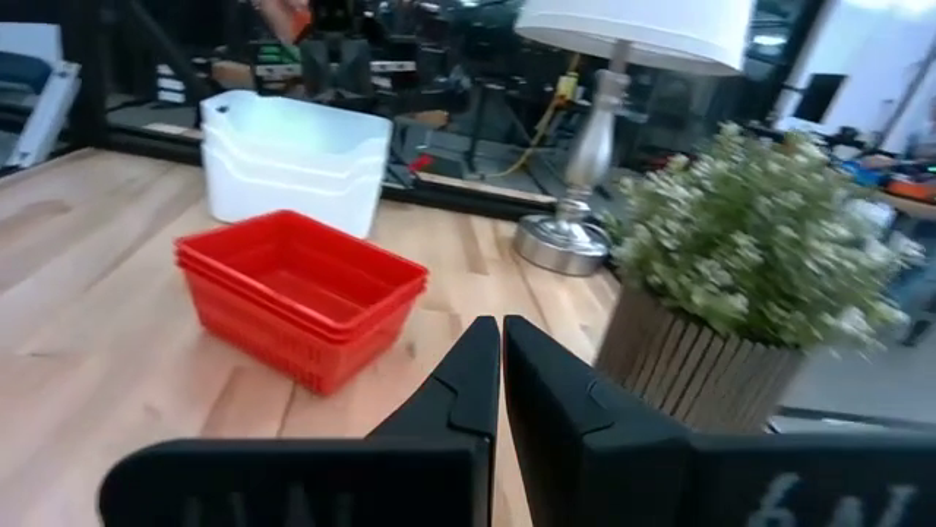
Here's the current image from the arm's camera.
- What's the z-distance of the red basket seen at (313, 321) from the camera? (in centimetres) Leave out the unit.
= 29.4
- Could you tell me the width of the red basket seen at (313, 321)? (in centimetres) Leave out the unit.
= 16.2
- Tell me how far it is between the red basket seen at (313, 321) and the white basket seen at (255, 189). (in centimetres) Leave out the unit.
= 26.7
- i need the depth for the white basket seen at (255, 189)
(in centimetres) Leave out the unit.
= 50.1
